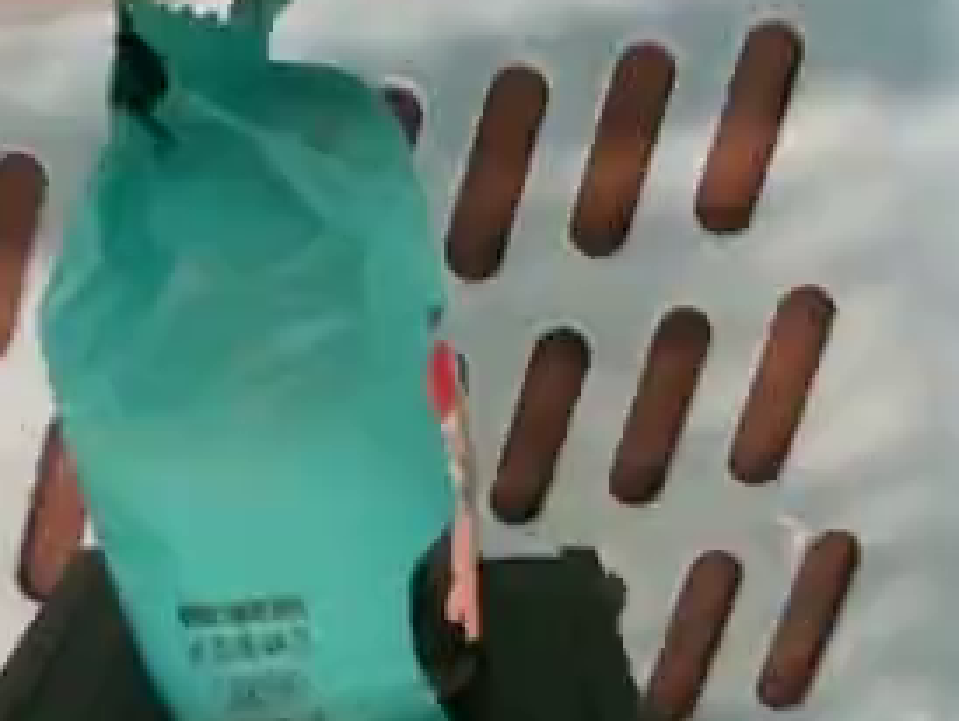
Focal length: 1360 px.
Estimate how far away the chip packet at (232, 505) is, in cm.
10.9
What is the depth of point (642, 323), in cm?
23.9
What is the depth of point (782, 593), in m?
0.25
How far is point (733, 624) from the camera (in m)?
0.25
